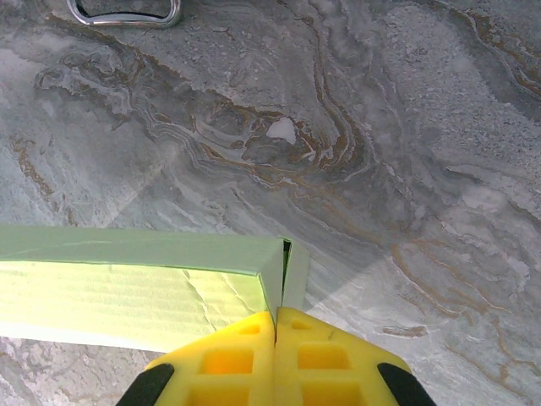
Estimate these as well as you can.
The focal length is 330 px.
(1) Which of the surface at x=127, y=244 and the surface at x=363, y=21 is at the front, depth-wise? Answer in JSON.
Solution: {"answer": "surface at x=127, y=244"}
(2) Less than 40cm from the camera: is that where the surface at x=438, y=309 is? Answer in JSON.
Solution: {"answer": true}
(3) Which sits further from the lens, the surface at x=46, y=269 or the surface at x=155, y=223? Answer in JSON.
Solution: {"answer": "surface at x=155, y=223"}
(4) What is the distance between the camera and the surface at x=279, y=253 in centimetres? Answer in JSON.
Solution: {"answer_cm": 10.6}
